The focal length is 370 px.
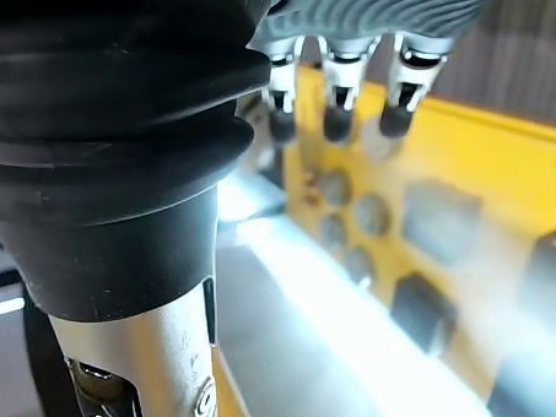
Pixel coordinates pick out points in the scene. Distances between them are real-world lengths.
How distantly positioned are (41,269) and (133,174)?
30mm

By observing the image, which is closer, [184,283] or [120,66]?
[120,66]

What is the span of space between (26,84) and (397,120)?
0.556ft

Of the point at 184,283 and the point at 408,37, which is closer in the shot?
the point at 184,283

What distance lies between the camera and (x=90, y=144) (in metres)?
0.057

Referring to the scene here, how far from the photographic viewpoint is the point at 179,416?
9.8 centimetres

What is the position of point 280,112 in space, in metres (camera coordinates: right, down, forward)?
(0.001, -0.051, 0.192)

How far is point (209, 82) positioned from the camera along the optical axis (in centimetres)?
5.9

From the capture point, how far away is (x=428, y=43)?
0.416ft

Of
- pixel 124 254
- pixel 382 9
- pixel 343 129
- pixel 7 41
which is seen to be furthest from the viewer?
pixel 343 129

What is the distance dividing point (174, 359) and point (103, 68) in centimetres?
6.9

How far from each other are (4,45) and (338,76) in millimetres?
151

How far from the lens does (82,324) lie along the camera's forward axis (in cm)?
7.8

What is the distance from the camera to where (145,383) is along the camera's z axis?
0.089 meters

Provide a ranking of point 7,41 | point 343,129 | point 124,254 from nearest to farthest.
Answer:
point 7,41 → point 124,254 → point 343,129

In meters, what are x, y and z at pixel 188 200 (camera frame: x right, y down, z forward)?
(-0.017, -0.002, 0.071)

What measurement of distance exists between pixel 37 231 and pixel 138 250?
0.054 ft

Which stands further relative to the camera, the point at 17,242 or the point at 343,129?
the point at 343,129

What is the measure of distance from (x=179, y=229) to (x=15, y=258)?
3.1 centimetres

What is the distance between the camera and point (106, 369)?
3.30 inches

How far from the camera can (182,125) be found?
0.063 meters

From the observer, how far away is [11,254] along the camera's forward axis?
71 mm

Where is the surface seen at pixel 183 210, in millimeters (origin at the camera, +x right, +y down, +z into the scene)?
(-18, 0, 72)
